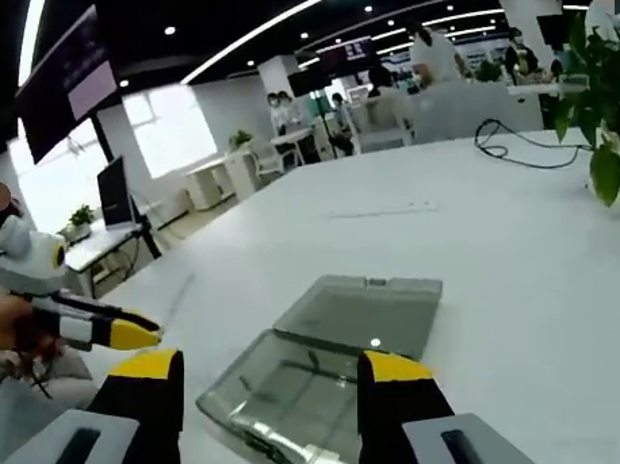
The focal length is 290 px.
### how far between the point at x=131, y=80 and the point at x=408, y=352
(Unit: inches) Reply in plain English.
Measured in 3D, the distance from the point at x=131, y=80 to the point at x=408, y=352 is 224.3 inches.

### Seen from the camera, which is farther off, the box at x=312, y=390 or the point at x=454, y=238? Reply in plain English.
Between the box at x=312, y=390 and the point at x=454, y=238, the greater distance from the camera belongs to the point at x=454, y=238.

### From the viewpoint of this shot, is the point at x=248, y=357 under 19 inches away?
Yes.

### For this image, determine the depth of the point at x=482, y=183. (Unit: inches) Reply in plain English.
Judging by eye, the point at x=482, y=183 is 21.2 inches from the camera.

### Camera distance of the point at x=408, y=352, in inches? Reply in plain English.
In camera coordinates, the point at x=408, y=352 has a depth of 8.6 inches.

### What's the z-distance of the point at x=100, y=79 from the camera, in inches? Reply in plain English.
From the viewpoint of this photo, the point at x=100, y=79 is 23.2 inches away.

